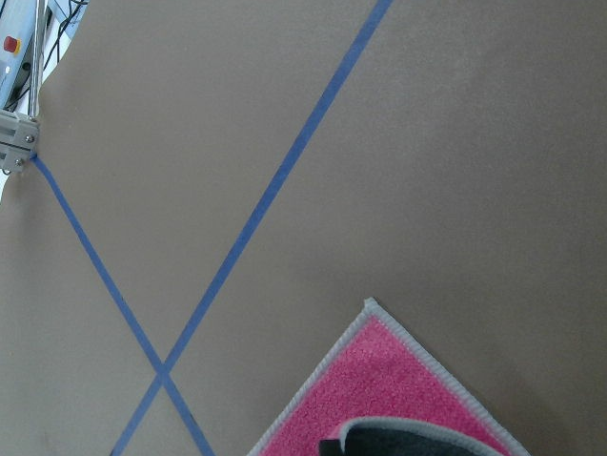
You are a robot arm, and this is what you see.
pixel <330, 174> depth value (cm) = 27.0
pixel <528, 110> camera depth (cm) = 20.5
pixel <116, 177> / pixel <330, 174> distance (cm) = 24.8
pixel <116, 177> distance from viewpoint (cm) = 42.1
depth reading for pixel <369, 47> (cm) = 26.6
